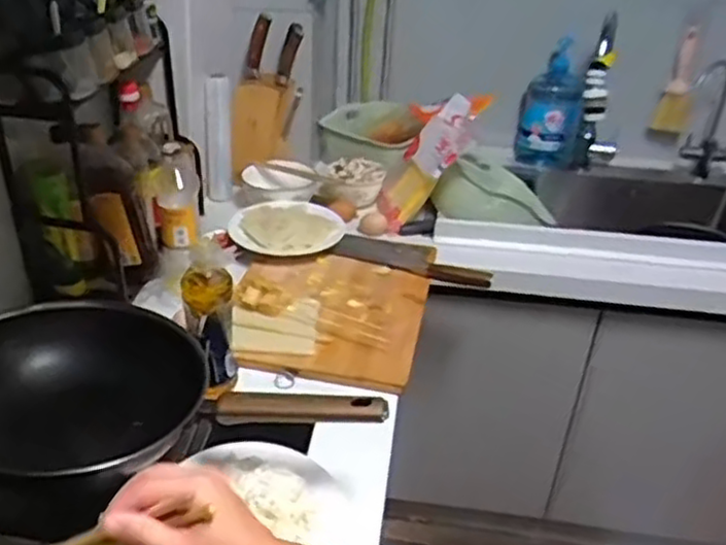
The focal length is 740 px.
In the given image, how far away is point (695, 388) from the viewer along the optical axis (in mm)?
1444

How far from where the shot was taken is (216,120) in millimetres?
1436

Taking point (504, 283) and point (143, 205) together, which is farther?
point (504, 283)

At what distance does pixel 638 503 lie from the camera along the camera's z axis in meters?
1.599

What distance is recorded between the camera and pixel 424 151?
1448mm

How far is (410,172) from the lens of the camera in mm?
1411

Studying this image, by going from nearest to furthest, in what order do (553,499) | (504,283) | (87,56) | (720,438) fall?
(87,56) → (504,283) → (720,438) → (553,499)

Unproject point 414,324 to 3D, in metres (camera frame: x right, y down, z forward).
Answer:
(0.076, 0.079, 1.140)

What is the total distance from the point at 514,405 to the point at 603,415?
0.171 m

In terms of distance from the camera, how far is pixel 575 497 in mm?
1633

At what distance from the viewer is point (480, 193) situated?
1.390 meters

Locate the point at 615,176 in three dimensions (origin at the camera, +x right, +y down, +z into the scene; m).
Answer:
(0.547, -0.207, 1.717)

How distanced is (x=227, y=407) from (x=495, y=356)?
0.824 meters

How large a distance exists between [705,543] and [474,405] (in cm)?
57.4

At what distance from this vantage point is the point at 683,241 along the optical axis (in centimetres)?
135.4

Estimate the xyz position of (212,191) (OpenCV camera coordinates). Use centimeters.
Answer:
(-30.4, -16.3, 148.1)

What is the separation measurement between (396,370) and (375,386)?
0.040 metres

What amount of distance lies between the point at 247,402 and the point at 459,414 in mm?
892

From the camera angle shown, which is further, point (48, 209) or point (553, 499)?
point (553, 499)

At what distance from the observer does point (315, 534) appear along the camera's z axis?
2.492 ft

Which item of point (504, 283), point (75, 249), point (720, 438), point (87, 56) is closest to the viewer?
point (87, 56)

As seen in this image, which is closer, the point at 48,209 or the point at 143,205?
the point at 48,209

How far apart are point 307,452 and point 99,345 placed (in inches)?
11.01
